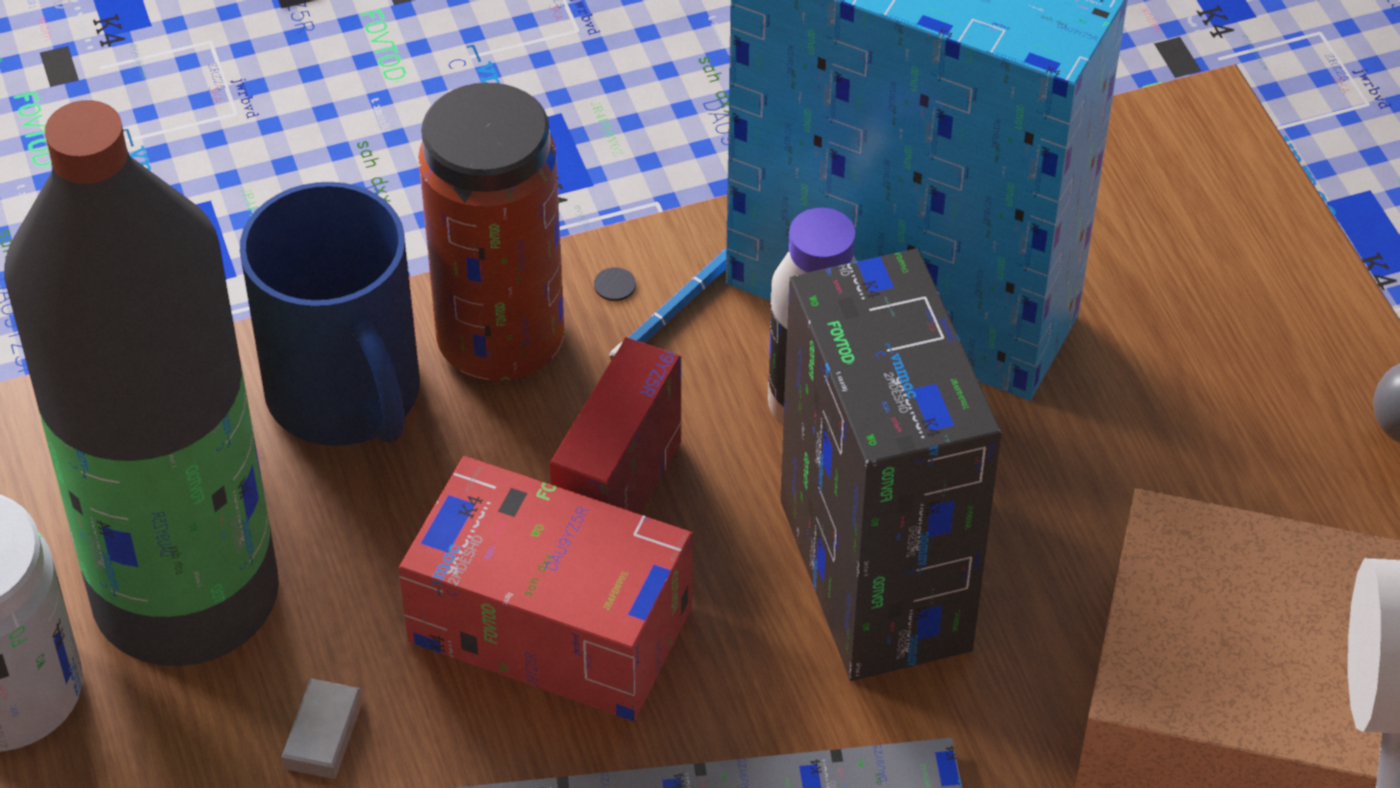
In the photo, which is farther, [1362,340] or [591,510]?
[1362,340]

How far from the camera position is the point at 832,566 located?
4.560 feet

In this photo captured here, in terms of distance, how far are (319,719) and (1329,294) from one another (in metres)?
0.555

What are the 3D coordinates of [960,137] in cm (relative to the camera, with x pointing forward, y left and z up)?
(139.7, -11.8, 11.6)

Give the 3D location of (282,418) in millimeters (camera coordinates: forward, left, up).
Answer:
(1492, 202, -12)

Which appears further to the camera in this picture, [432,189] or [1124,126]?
[1124,126]

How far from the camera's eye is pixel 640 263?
5.141 ft

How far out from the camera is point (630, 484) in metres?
1.434

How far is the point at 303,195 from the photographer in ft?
4.787

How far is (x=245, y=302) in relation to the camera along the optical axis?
2710mm

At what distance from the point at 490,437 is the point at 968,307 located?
24.0 centimetres

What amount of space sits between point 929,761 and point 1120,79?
160.8 centimetres

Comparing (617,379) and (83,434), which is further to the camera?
(617,379)

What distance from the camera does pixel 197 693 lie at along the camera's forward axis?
1.404 m

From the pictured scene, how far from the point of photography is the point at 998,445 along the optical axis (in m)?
1.297

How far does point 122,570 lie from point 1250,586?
49.9 centimetres

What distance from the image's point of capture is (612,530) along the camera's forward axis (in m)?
1.387
